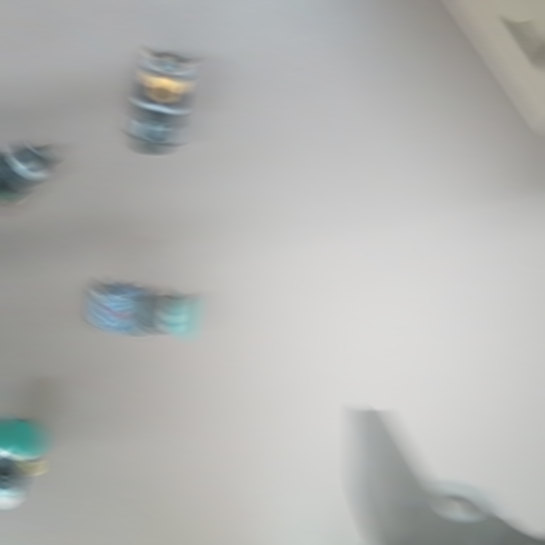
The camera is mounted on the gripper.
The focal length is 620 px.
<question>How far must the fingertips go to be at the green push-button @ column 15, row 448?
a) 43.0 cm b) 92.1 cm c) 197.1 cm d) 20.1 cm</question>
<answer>a)</answer>
